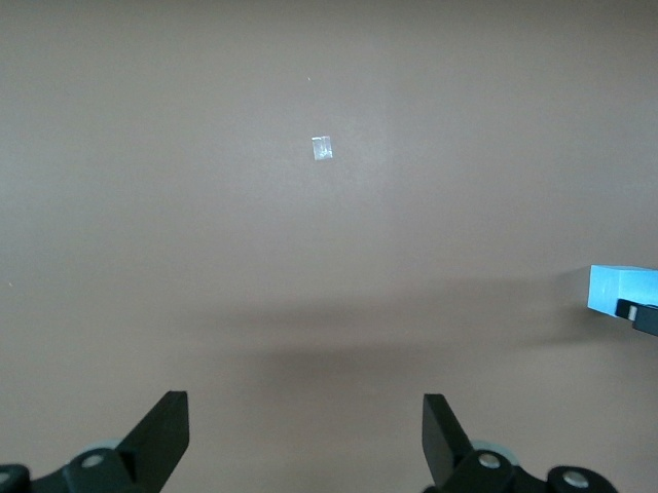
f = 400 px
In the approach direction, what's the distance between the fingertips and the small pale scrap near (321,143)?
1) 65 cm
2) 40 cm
2
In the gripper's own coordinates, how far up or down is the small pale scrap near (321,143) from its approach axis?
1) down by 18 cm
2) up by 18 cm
2
